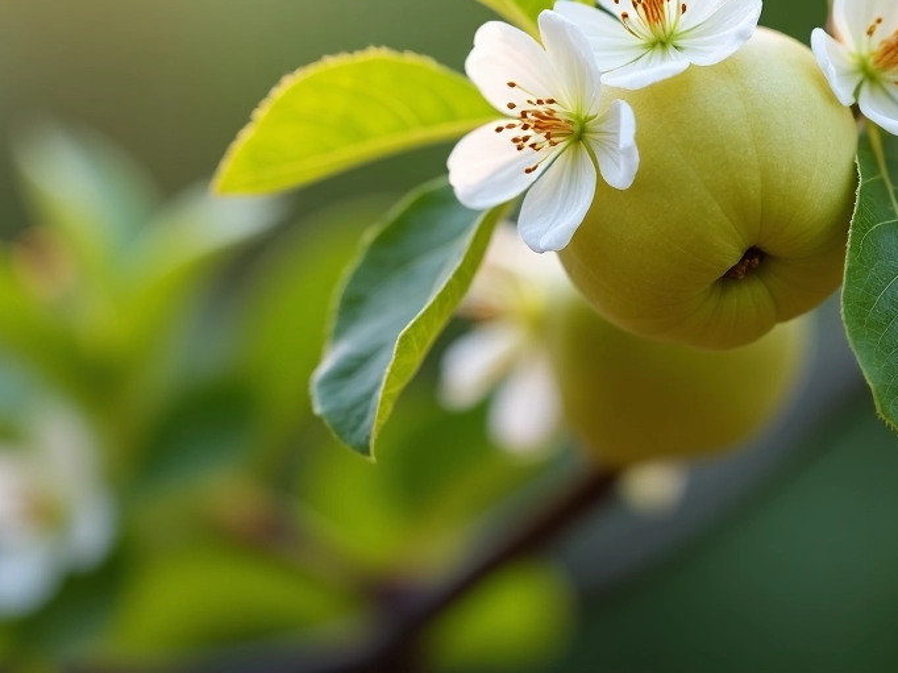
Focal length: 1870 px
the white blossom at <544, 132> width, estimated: 1.5 inches
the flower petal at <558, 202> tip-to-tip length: 0.7 inches
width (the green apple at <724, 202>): 2.0 inches
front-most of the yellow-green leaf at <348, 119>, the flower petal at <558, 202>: the flower petal
